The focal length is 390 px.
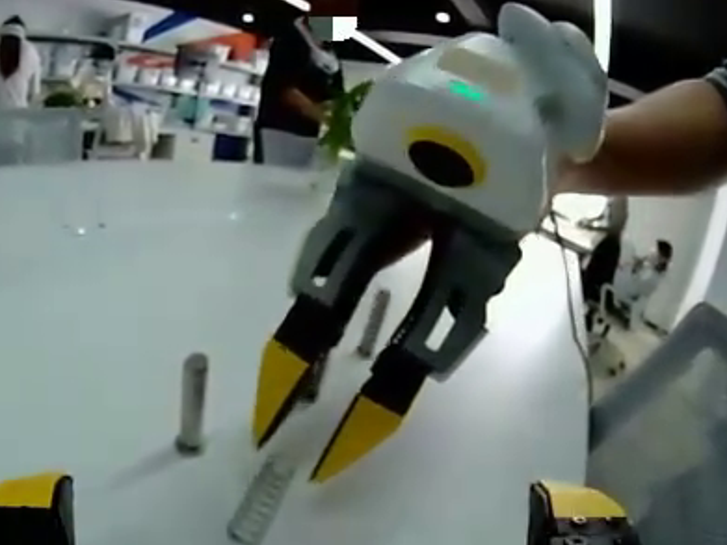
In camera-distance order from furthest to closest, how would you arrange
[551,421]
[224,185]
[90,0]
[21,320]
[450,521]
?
[90,0]
[224,185]
[551,421]
[21,320]
[450,521]

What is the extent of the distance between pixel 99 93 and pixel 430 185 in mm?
4325

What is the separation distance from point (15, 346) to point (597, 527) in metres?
0.318

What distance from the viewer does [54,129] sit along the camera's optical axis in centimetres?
81.6

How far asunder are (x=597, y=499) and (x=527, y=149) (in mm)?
101

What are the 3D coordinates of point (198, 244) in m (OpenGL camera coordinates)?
(-0.207, 0.037, -0.463)

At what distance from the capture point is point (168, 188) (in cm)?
71.8

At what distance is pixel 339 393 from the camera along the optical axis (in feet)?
0.867

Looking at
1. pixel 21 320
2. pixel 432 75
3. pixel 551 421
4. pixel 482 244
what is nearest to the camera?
pixel 432 75

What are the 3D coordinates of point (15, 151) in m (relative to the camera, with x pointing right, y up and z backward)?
(-0.938, 0.366, -0.732)

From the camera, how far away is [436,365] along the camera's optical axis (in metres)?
0.153

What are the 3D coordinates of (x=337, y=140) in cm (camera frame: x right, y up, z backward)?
(-5.8, 32.7, -93.4)

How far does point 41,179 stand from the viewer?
586 mm

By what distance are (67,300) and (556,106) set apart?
34.9 centimetres

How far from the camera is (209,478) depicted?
163 mm

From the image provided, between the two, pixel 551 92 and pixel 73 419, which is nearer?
pixel 551 92

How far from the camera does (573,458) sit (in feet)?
0.843

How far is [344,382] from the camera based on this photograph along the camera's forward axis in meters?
0.279

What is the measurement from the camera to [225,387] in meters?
0.233

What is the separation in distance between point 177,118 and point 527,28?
457.5 centimetres

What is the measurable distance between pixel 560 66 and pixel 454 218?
3.03 inches

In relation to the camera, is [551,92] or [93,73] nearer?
[551,92]

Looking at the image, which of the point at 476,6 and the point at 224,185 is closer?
the point at 224,185
